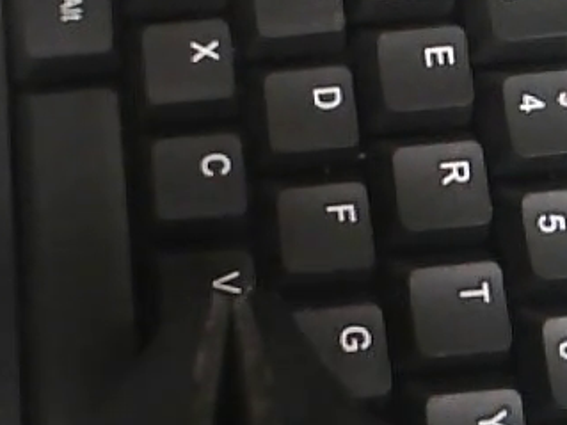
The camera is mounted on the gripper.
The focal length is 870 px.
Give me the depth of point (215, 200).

about 13.7 cm

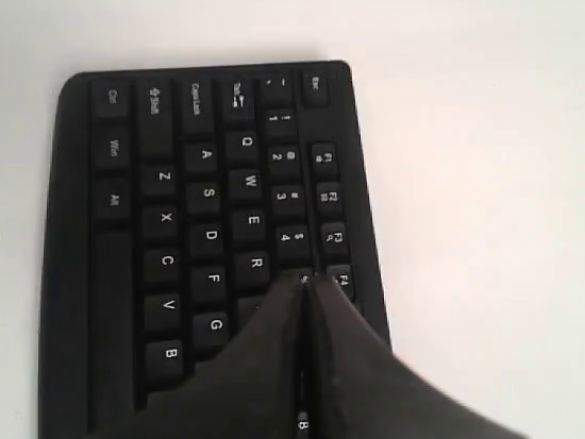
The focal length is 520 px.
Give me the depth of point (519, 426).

about 24.2 cm

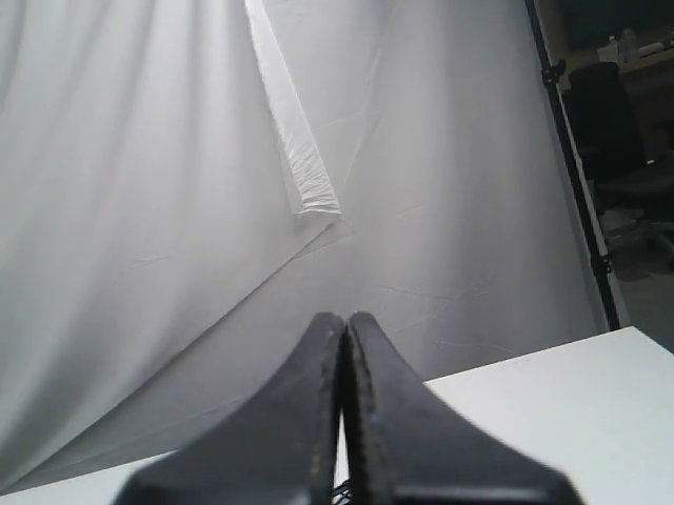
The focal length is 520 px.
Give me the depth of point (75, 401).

about 120.6 cm

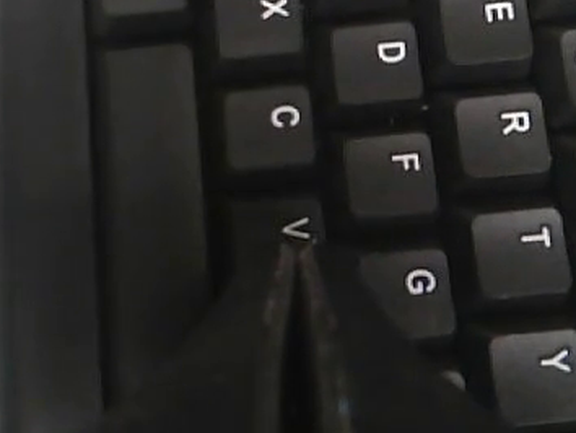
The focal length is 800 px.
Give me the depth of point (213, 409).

about 7.5 cm

